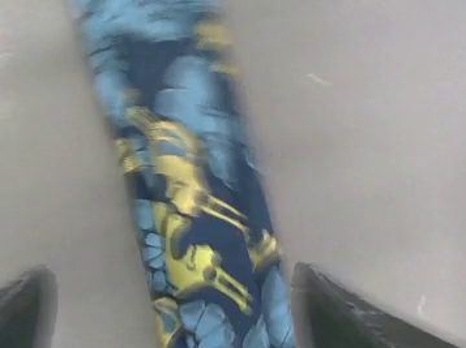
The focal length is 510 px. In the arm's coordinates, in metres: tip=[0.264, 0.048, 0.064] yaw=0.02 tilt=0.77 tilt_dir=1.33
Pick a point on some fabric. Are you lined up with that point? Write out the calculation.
Fabric: pixel (144, 0)
Spot straight below the gripper: (147, 251)
Gap right in the picture: about -0.001 m
Gap up in the picture: about 0.088 m
Picture right, in the arm's axes = (cos(yaw), sin(yaw)) = (cos(0.02), sin(0.02)) = (1.000, 0.020)
Picture up, in the arm's axes = (-sin(yaw), cos(yaw)) = (-0.020, 1.000)
Move = gap right * picture right + gap up * picture up = -0.001 * (1.000, 0.020) + 0.088 * (-0.020, 1.000) = (-0.003, 0.088) m
Goal = tip + move = (0.264, 0.048) + (-0.003, 0.088) = (0.261, 0.136) m
Distance to move = sqrt((-0.003)^2 + 0.088^2) = 0.088 m
Lined up (within 0.02 m)? 0.088 >= 0.02, so no
